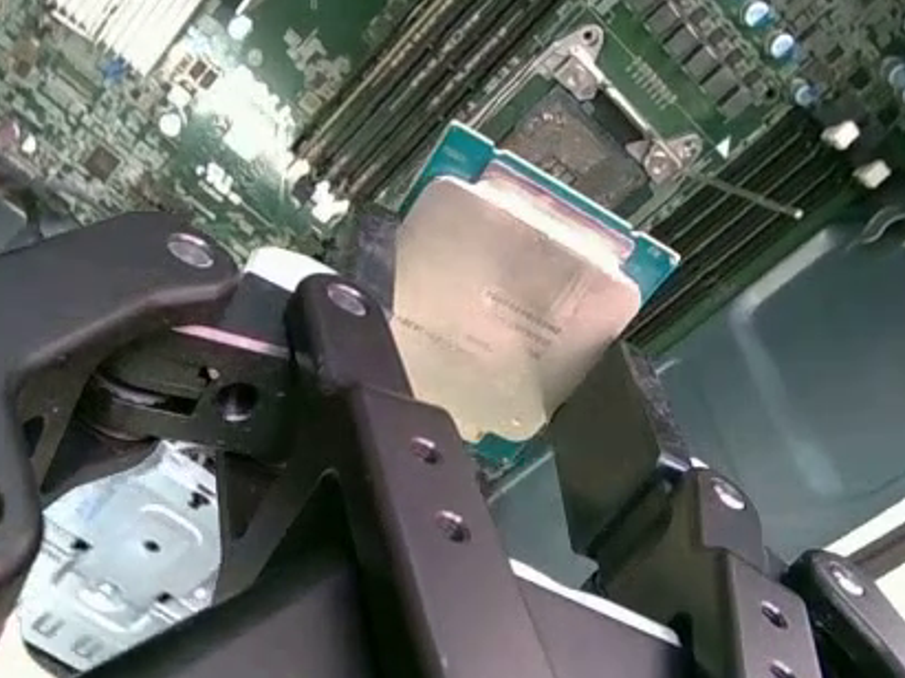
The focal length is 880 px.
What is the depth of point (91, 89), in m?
0.325
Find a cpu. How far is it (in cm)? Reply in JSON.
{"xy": [516, 300], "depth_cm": 14.5}
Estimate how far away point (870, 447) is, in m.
0.257
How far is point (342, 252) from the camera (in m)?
0.137
